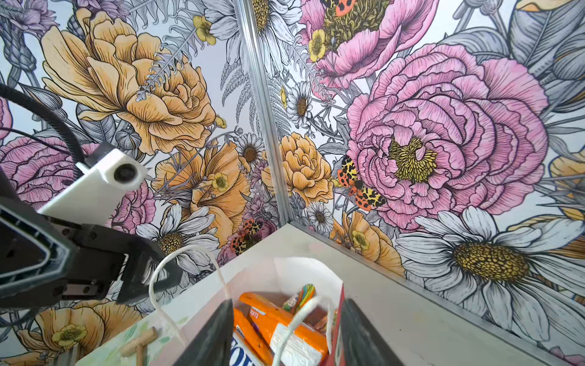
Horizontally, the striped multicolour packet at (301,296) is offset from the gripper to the right.
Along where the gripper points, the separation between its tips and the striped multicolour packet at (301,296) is 133 mm.
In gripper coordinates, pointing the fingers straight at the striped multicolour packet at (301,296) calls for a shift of 22 mm right and 159 mm down.
